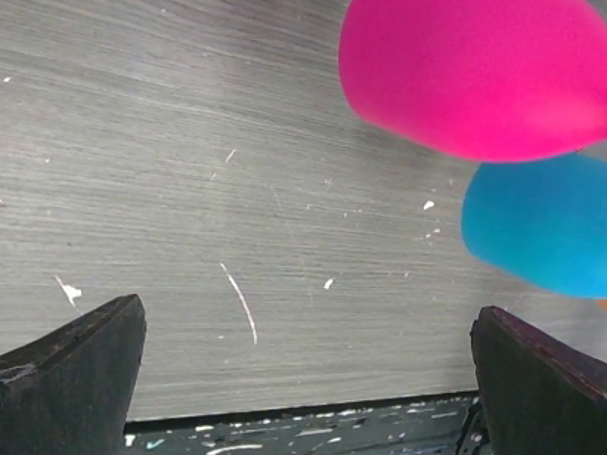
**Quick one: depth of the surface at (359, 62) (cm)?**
24.0 cm.

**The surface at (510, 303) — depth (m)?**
0.588 m.

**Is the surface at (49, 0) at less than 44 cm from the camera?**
Yes.

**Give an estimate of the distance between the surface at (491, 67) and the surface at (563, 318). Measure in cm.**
53.9 cm.

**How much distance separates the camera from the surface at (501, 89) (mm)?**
194 mm.

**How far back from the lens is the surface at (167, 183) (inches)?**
14.1 in.

